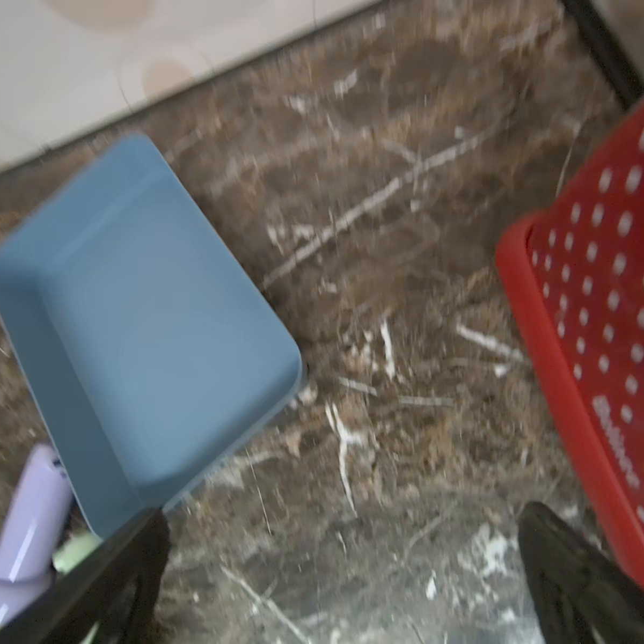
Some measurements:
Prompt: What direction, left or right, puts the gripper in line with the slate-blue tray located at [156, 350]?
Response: Left

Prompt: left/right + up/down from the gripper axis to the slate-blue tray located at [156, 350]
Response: Left by 162 millimetres; down by 73 millimetres

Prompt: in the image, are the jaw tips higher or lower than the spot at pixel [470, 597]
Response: Higher

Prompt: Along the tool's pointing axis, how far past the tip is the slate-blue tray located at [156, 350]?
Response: 204 millimetres

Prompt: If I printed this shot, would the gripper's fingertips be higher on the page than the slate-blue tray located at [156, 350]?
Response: No

